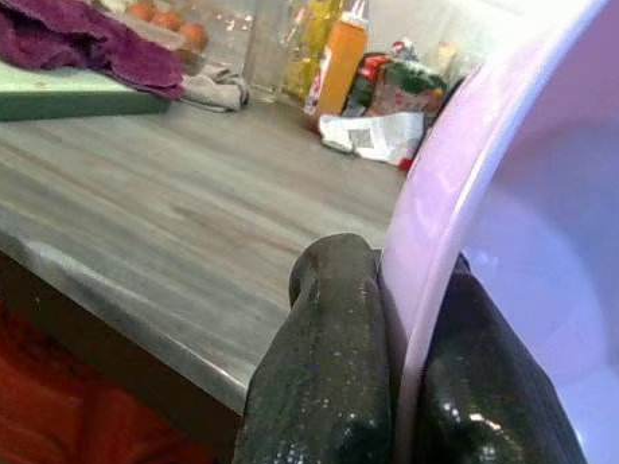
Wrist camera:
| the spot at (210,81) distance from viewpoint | 0.71 metres. |
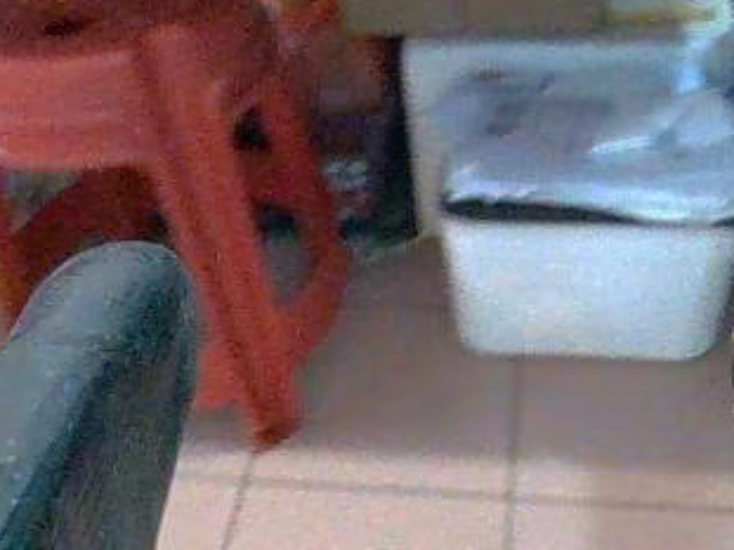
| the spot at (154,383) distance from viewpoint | 0.09 metres. |
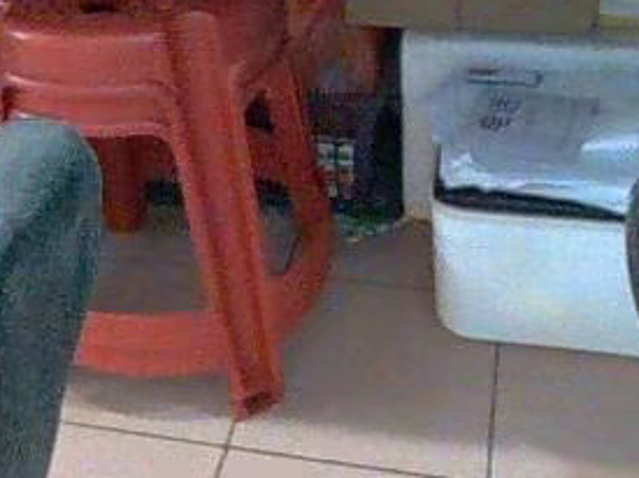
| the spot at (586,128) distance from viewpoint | 1.00 metres. |
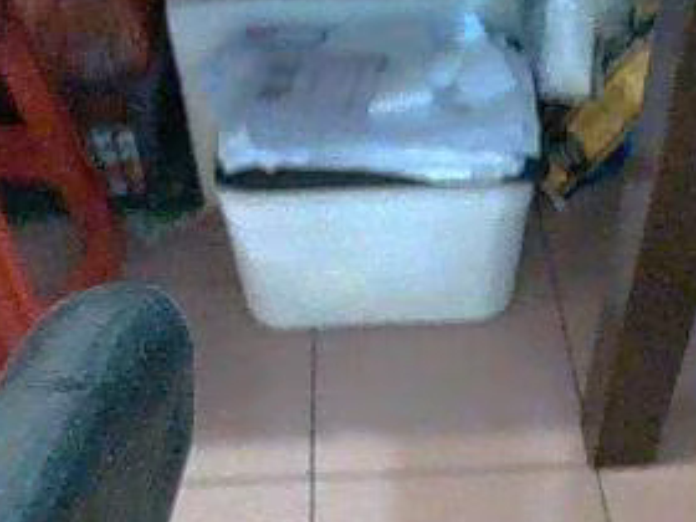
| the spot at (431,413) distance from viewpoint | 1.03 metres. |
